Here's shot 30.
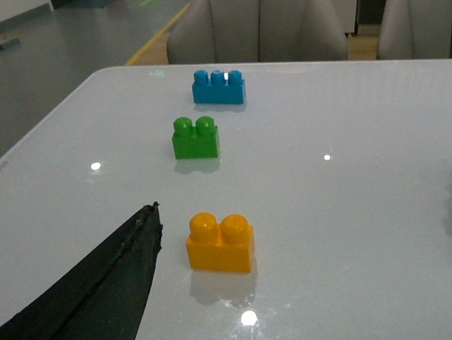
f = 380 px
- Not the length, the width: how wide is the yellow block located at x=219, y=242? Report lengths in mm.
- Just about 67 millimetres.
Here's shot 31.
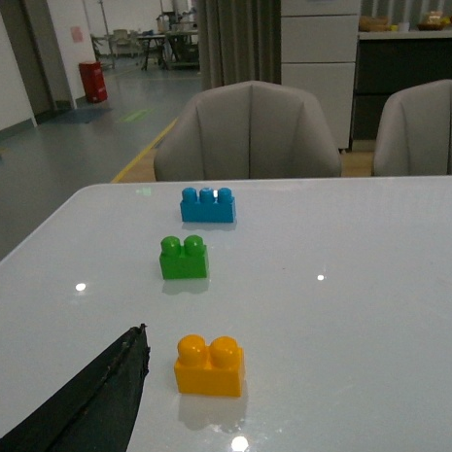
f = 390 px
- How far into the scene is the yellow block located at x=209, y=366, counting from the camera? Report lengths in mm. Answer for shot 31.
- 369 millimetres.
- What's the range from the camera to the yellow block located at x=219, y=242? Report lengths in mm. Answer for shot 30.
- I'd say 368 millimetres.
